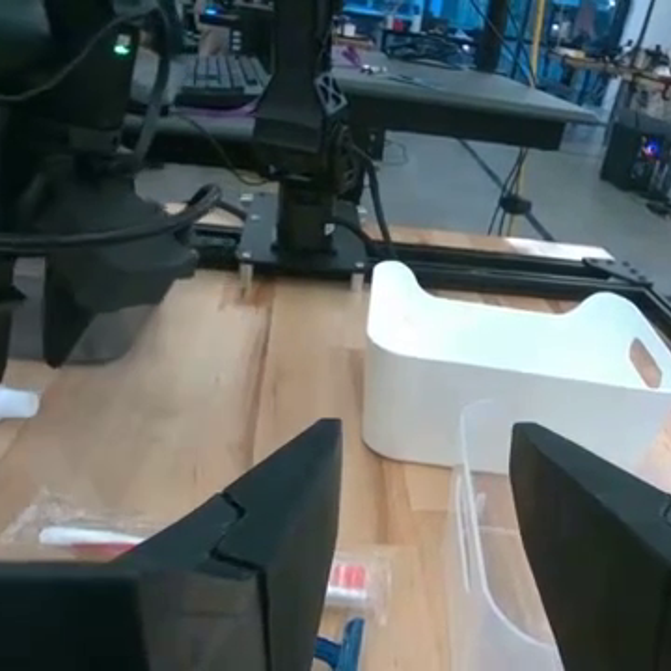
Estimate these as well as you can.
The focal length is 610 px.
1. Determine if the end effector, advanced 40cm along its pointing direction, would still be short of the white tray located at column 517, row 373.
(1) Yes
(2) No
2
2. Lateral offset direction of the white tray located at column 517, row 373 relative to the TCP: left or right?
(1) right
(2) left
1
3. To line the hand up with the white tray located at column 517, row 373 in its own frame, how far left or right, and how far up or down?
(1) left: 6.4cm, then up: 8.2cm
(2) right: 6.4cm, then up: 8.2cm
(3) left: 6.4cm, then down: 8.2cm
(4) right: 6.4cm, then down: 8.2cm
4
